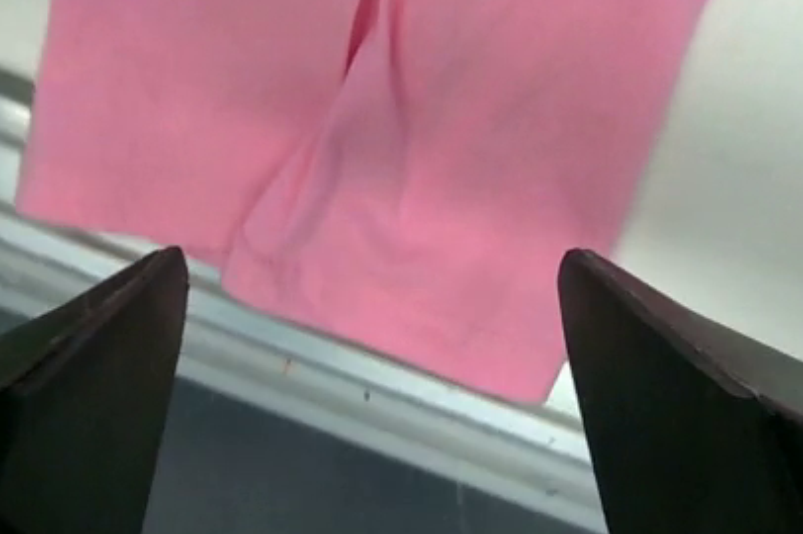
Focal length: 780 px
how far is the aluminium rail at column 325, row 372 away from the gripper tips
I need it in meters.
Answer: 0.183
